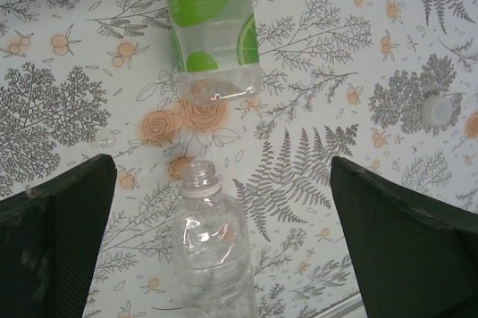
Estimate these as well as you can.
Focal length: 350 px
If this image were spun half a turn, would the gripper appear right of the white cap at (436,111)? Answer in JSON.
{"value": "yes"}

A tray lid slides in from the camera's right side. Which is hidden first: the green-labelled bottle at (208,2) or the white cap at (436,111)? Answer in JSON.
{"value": "the white cap"}

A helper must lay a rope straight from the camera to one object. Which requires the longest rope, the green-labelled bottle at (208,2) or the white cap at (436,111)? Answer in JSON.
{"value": "the white cap"}

